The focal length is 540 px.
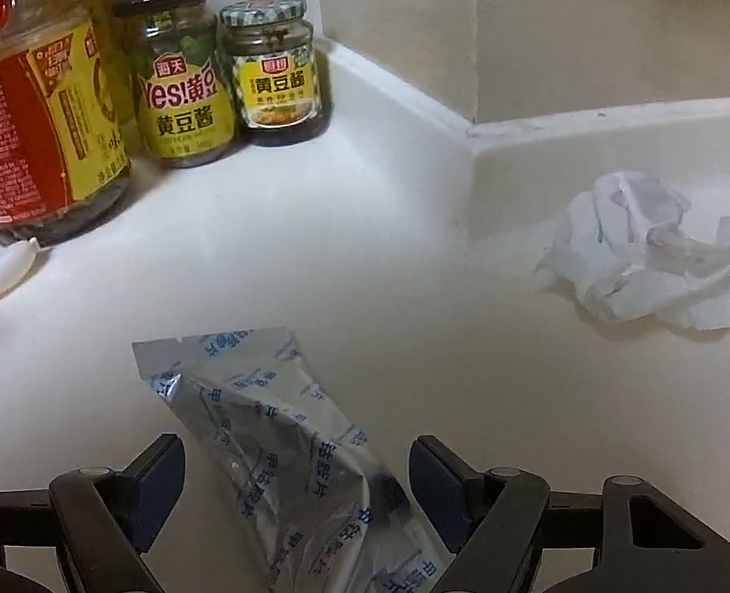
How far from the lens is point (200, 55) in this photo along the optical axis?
325mm

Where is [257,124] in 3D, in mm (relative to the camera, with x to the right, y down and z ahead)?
(-73, -121, 373)

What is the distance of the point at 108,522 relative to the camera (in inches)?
2.84

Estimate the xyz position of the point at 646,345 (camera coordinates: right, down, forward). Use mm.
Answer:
(120, 19, 214)

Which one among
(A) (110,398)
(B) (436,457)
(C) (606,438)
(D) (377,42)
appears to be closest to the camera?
(B) (436,457)

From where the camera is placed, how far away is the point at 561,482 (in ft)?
0.553

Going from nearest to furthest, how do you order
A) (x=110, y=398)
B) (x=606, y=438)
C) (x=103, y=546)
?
(x=103, y=546) < (x=606, y=438) < (x=110, y=398)

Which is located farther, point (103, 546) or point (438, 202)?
point (438, 202)

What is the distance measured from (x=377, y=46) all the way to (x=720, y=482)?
0.962 feet

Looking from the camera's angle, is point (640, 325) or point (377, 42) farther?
point (377, 42)

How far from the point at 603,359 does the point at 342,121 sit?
0.831 ft

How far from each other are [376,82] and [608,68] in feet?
0.449

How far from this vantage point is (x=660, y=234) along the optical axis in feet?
0.721

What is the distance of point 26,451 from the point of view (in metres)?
0.183

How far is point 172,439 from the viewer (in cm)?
12.0

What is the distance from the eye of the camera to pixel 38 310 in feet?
0.829

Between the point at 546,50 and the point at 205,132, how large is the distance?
0.225 meters

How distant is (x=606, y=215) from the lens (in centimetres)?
23.6

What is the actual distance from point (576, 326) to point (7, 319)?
10.93 inches

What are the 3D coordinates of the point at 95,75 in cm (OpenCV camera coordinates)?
(-15.4, -13.3, 28.2)

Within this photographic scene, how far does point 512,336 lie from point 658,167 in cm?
15.8

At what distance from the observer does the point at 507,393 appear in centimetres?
20.0

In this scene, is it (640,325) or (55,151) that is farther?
(55,151)
